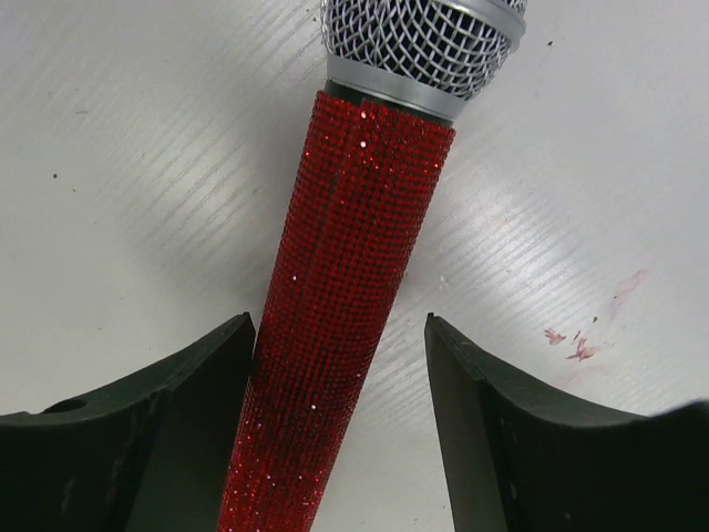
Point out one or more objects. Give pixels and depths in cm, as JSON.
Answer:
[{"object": "red glitter microphone", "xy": [355, 255], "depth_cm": 11.3}]

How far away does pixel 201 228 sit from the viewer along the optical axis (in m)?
0.152

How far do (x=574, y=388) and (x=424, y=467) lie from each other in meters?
0.075

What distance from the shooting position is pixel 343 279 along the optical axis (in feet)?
0.378

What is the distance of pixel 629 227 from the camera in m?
0.161

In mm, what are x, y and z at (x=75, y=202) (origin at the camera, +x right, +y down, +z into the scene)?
(-96, -23, 146)

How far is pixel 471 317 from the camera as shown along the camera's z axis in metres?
0.171

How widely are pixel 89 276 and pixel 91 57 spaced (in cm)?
7.3

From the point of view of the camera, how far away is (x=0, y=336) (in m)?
0.162

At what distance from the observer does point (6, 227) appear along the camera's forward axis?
147 mm

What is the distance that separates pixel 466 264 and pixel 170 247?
0.355 ft

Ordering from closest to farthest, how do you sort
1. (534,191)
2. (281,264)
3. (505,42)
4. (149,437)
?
(149,437) → (505,42) → (281,264) → (534,191)

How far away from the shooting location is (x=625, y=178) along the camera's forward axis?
0.507ft

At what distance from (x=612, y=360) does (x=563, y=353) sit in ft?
0.075

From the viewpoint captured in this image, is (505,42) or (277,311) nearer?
(505,42)

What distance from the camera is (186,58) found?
13.2cm

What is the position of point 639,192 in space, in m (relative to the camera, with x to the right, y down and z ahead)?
(0.103, -0.029, 0.157)

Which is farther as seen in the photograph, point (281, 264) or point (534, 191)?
point (534, 191)
